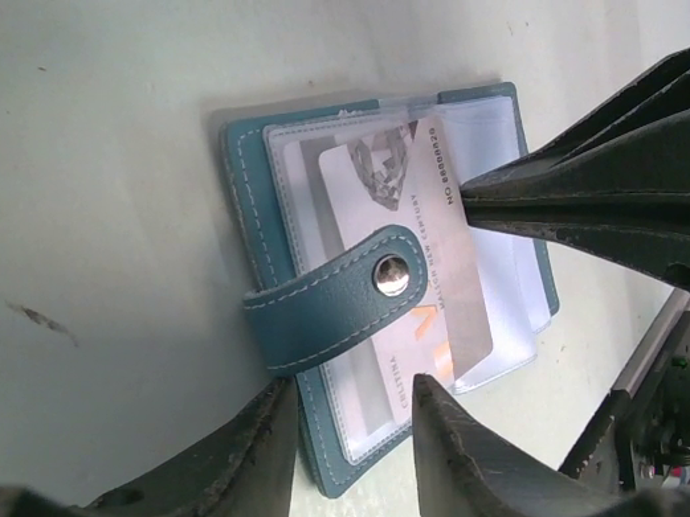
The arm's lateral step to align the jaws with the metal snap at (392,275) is 10 millimeters to the right.
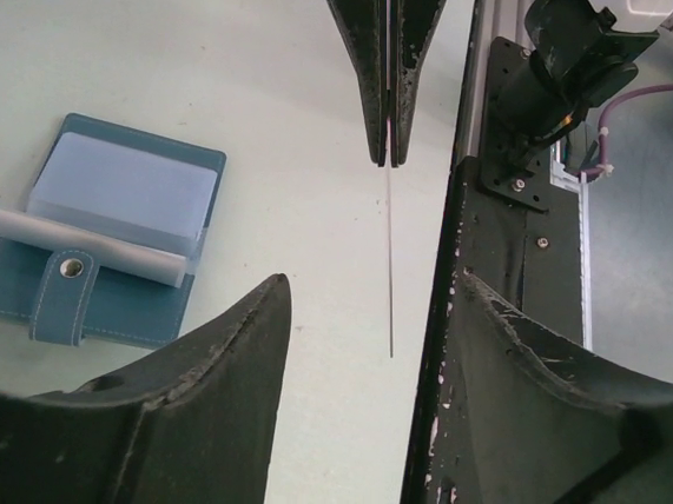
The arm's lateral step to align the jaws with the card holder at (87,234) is 148 millimeters to the left.
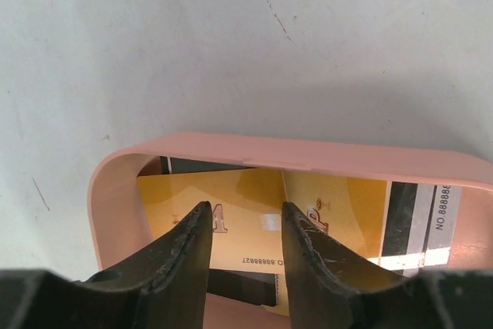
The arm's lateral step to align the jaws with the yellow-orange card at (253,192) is 3 millimeters to the right.
